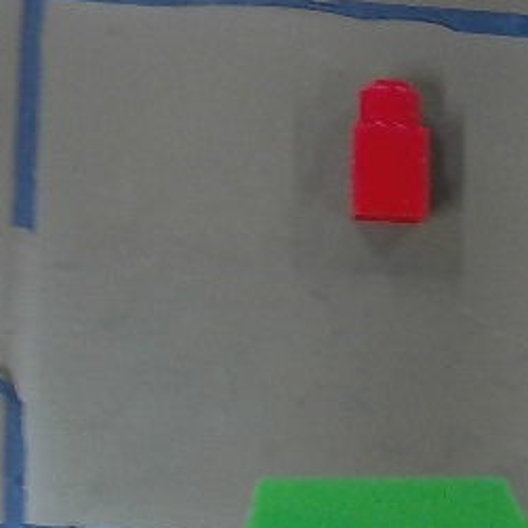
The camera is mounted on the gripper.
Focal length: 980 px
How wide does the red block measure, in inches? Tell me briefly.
Close to 1.2 inches.
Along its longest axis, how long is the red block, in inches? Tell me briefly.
Roughly 2.4 inches at its longest.
